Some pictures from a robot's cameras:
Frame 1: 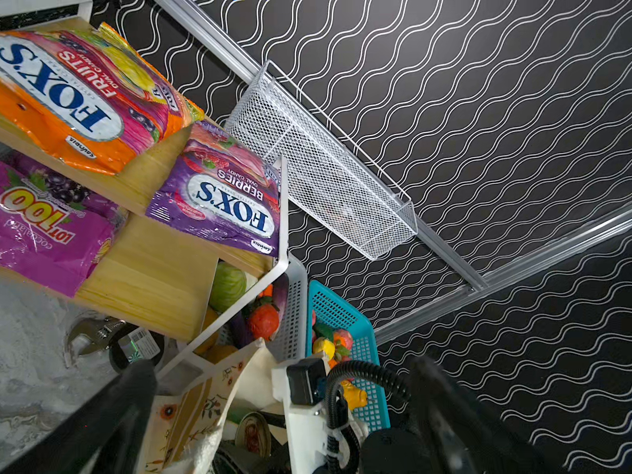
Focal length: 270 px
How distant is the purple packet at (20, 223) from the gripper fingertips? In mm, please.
313
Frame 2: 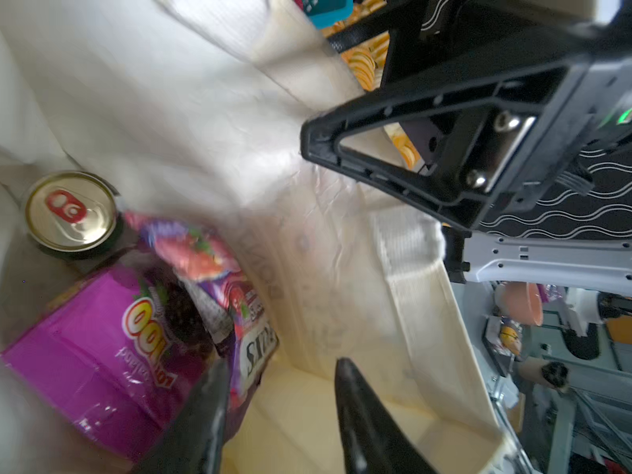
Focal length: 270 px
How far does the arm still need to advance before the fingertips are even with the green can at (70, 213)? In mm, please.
115
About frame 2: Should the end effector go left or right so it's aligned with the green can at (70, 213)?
left
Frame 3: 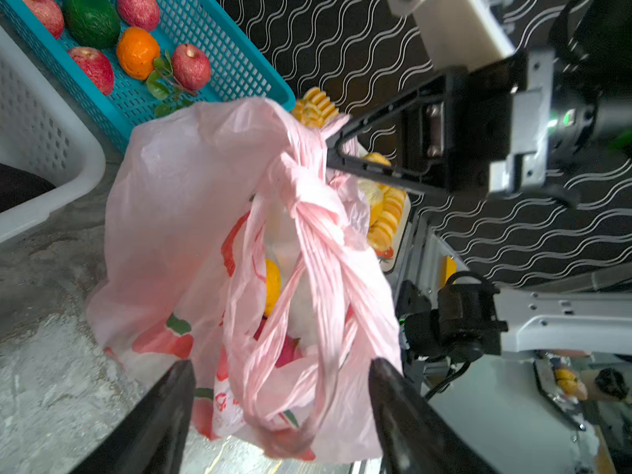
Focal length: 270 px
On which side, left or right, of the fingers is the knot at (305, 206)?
right
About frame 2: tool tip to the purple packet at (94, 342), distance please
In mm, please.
140
